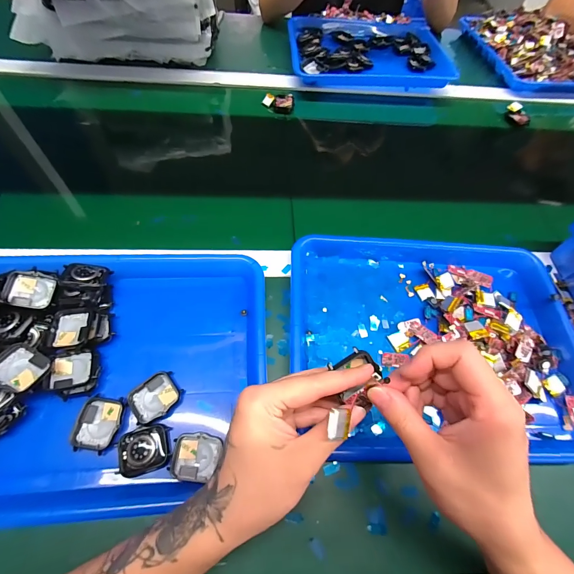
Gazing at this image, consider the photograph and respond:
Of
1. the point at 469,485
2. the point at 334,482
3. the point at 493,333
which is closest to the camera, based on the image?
the point at 469,485

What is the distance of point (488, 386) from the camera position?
183mm

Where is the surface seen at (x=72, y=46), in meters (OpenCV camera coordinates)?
(-0.366, -0.411, 0.516)

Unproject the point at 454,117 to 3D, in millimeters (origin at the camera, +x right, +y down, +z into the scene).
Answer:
(357, -361, 643)

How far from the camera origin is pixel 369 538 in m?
0.274

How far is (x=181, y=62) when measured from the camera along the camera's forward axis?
0.592 meters

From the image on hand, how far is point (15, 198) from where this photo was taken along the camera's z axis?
0.717 m

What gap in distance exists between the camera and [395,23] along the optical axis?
702 millimetres

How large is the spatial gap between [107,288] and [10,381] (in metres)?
0.119

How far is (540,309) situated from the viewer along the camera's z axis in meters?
0.381

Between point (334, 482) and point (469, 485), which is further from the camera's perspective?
point (334, 482)

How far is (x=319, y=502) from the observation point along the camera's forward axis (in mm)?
282

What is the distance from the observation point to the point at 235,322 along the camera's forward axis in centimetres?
35.0

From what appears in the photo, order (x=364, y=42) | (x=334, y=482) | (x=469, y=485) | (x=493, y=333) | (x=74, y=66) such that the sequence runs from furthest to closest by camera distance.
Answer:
(x=364, y=42) > (x=74, y=66) > (x=493, y=333) > (x=334, y=482) > (x=469, y=485)

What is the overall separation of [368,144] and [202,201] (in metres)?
0.604

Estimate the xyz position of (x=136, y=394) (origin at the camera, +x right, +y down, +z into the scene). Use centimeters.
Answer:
(-14.9, 10.7, 30.2)

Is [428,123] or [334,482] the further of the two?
[428,123]

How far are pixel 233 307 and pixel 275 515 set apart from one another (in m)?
0.212

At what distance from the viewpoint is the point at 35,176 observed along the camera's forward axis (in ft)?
2.410

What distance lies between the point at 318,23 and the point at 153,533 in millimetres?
895

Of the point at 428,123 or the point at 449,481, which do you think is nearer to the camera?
the point at 449,481

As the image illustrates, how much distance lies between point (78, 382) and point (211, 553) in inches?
8.07

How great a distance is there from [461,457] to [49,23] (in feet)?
2.617
